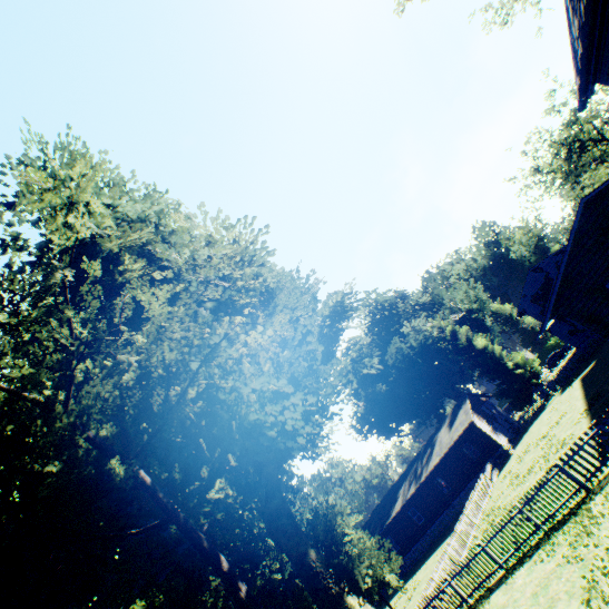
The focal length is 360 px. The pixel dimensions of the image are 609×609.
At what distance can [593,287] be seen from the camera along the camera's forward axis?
17.5 m

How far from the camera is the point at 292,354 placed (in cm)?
2182

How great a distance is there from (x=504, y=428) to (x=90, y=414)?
40.5 meters

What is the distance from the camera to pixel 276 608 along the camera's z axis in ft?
171

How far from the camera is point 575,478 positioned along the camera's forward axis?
13544mm

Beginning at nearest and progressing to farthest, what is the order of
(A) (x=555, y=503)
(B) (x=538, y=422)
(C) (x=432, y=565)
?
(A) (x=555, y=503) < (C) (x=432, y=565) < (B) (x=538, y=422)

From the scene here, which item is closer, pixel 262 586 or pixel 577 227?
pixel 577 227

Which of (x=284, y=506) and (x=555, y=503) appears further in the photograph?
(x=284, y=506)

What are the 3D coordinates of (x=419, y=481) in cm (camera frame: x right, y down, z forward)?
(1223, 1885, 3794)

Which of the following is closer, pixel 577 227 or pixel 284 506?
pixel 577 227

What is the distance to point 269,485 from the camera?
27.2 meters

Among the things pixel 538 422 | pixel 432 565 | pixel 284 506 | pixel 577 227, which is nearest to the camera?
pixel 577 227

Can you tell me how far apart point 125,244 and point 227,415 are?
29.7 feet

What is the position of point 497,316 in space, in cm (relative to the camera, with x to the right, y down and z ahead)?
(4242, 269, 7829)

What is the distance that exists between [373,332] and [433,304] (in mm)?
13131

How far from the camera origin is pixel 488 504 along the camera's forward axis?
2721 cm

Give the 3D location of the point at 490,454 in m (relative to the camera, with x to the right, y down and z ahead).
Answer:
(18.22, 14.71, 34.86)

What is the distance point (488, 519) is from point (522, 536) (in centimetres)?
927

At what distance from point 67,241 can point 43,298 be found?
2.97 metres

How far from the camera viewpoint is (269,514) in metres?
25.4

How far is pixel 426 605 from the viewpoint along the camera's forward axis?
16.8 metres

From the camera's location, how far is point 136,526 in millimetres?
20401

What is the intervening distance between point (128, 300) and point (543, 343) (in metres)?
83.4
